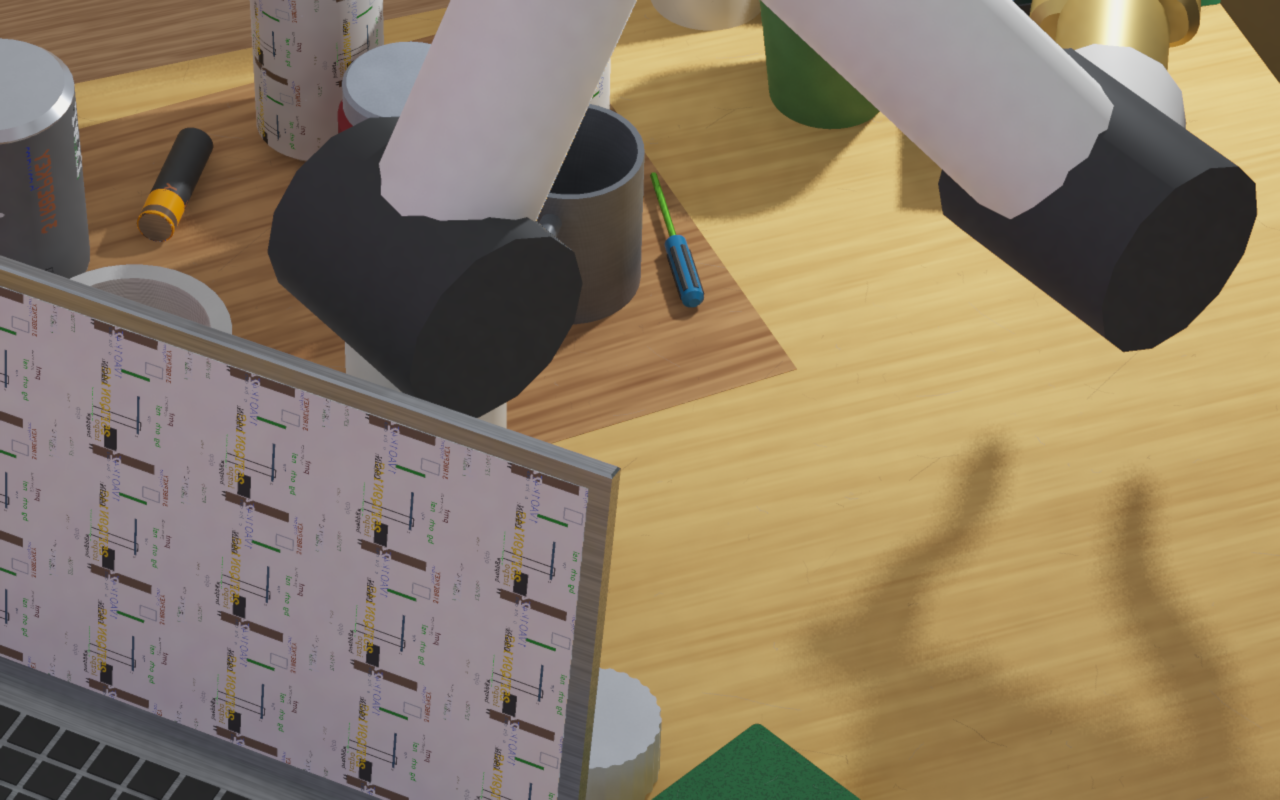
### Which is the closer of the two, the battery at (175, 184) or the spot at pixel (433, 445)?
The spot at pixel (433, 445).

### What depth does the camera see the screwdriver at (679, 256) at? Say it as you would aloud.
One hundred ninety-two centimetres.

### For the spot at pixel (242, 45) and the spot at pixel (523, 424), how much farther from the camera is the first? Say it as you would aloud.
One hundred thirty-seven centimetres.

